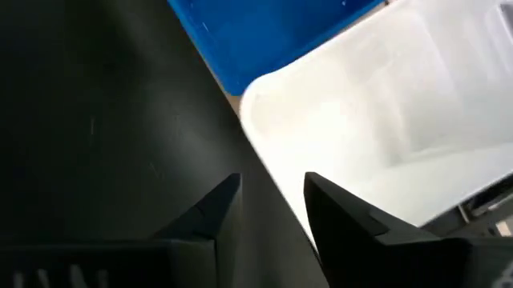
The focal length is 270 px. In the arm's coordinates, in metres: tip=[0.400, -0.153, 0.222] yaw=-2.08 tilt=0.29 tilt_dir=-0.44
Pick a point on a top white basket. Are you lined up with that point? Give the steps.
Top white basket: pixel (377, 120)
Going straight down, the gripper lands at: (266, 144)
Gap right in the picture ≈ 0.097 m
Gap up in the picture ≈ 0.030 m
Picture right, in the arm's axes = (cos(yaw), sin(yaw)) = (cos(-2.08), sin(-2.08)) = (-0.487, -0.873)
Picture up, in the arm's axes = (-sin(yaw), cos(yaw)) = (0.873, -0.487)
Move = gap right * picture right + gap up * picture up = 0.097 * (-0.487, -0.873) + 0.030 * (0.873, -0.487) = (-0.021, -0.099) m
Target = tip + move = (0.400, -0.153) + (-0.021, -0.099) = (0.379, -0.252) m
Length of the move = sqrt((-0.021)^2 + (-0.099)^2) = 0.101 m
Lined up (within 0.02 m)? 0.101 >= 0.02, so no
